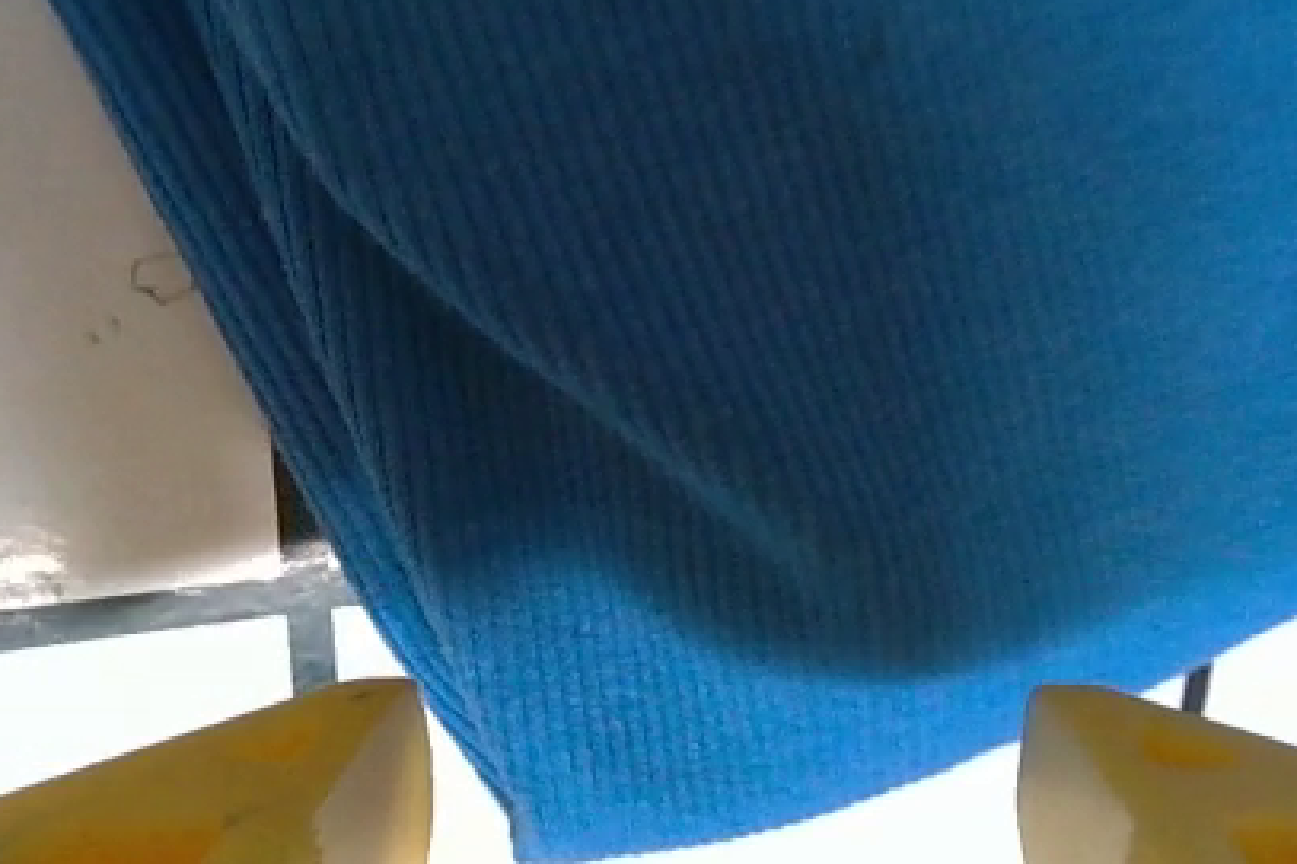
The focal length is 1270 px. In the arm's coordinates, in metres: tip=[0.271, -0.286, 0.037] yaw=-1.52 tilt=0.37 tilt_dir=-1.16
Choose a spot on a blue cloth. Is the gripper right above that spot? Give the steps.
Blue cloth: pixel (912, 116)
Spot straight below the gripper: (663, 635)
Offset right in the picture ≈ 0.021 m
Offset up in the picture ≈ 0.043 m
Picture right, in the arm's axes = (cos(yaw), sin(yaw)) = (cos(-1.52), sin(-1.52)) = (0.051, -0.999)
Picture up, in the arm's axes = (-sin(yaw), cos(yaw)) = (0.999, 0.051)
Move = offset right · picture right + offset up · picture up = 0.021 · (0.051, -0.999) + 0.043 · (0.999, 0.051) = (0.044, -0.019) m
New position = tip + move = (0.271, -0.286) + (0.044, -0.019) = (0.315, -0.305) m
Distance to move = √(0.044² + (-0.019)²) = 0.048 m
Lined up (within 0.02 m)? 0.048 ≥ 0.02, so no
